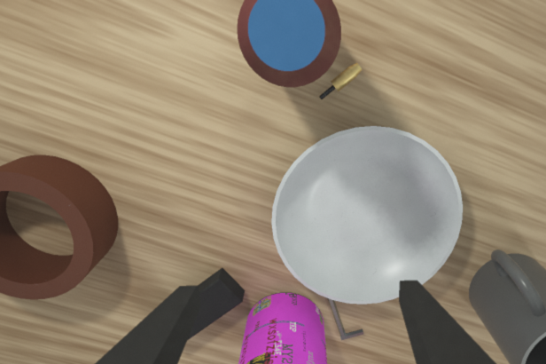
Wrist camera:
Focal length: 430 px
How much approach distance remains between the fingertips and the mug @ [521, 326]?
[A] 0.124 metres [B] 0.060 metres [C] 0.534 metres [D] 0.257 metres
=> A
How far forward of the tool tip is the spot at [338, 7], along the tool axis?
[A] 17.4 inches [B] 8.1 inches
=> B
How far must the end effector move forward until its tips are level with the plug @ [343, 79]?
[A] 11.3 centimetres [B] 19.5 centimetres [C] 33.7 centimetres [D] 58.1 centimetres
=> B
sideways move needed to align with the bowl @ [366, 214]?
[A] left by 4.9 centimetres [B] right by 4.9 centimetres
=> B
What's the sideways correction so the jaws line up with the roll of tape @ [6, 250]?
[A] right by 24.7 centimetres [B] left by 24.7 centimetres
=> B
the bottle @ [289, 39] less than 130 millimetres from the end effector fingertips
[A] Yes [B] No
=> A
